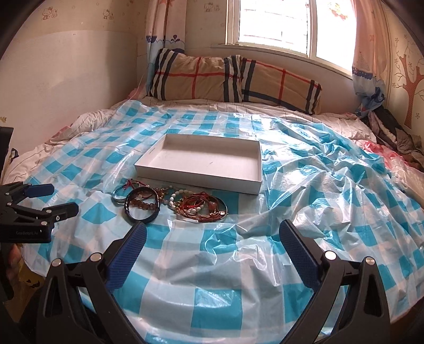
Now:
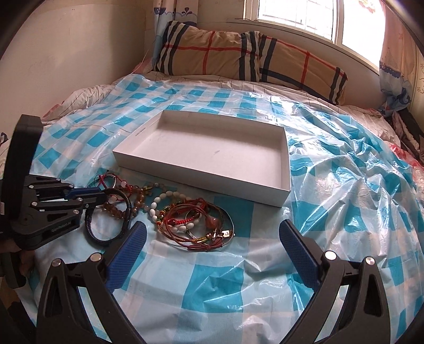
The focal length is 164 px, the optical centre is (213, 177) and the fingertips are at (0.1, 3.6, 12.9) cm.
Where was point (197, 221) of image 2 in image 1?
[202, 205]
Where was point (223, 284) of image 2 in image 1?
[224, 238]
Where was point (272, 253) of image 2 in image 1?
[253, 220]
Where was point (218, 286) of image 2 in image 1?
[221, 239]
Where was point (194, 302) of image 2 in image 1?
[207, 247]
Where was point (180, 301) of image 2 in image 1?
[198, 247]
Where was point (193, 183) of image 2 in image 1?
[196, 183]
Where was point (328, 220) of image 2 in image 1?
[293, 199]
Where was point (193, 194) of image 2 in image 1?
[197, 190]
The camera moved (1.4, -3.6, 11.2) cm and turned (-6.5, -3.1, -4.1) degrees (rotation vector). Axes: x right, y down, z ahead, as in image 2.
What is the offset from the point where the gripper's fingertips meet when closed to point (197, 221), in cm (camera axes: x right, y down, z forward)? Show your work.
Match in image 1: (202, 205)
Lens distortion: small
With the camera's turn undone = (202, 205) rotated by (6.5, 3.1, 4.1) degrees = (210, 186)
Disparity in y = 186 - 221 = -35 px
Pixels from centre = 186 - 177 = 9 px
Depth = (focal length · move down - pixels from centre · move ahead) / disparity = (164 · (-3.6) - 9 · 11.2) / (-35) = (-590.4 - 100.8) / (-35) = -691.2 / (-35) = 19.7 cm
Right of the camera = (x - centre x) · depth / focal length = (197 - 213) · 19.7 / 164 = -1.9 cm
Down from the camera = (y - centre y) · depth / focal length = (221 - 177) · 19.7 / 164 = 5.3 cm
Offset = (right, down, depth) - fingertips = (-1.9, 5.3, 19.7) - (0.1, 3.6, 12.9) = (-2.0, 1.7, 6.8) cm
If I closed now, would that point be between the fingertips? no
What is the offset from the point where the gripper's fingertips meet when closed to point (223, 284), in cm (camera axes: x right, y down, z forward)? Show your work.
Match in image 1: (224, 238)
Lens distortion: too large to triangulate
Depth by eye ≈ 13.6 cm
Right of the camera ≈ 1.0 cm
Down from the camera ≈ 10.6 cm
Offset = (right, down, depth) - fingertips = (1.0, 10.6, 13.6) - (0.1, 3.6, 12.9) = (0.9, 7.0, 0.7) cm
If I closed now, would that point be between the fingertips? no
